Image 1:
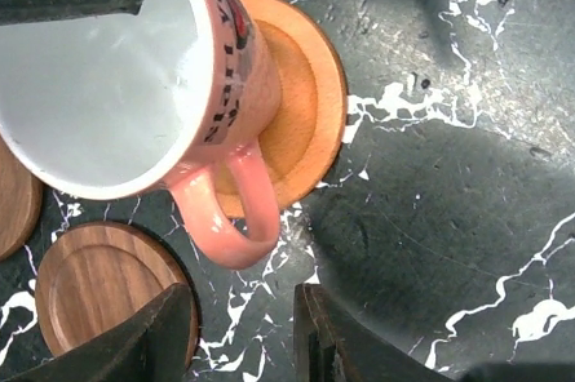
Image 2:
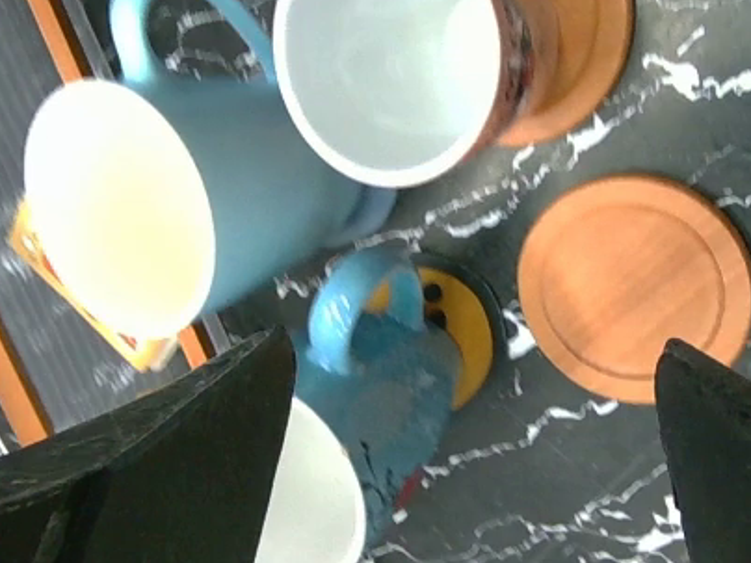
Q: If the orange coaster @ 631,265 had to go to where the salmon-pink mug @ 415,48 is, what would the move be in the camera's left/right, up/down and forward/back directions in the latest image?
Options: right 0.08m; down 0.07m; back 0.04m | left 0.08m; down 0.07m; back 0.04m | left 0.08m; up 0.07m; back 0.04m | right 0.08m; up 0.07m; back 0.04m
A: left 0.08m; up 0.07m; back 0.04m
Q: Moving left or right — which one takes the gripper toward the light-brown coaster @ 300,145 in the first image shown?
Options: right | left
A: right
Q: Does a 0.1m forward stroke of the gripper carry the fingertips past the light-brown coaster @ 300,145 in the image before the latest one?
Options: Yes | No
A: Yes
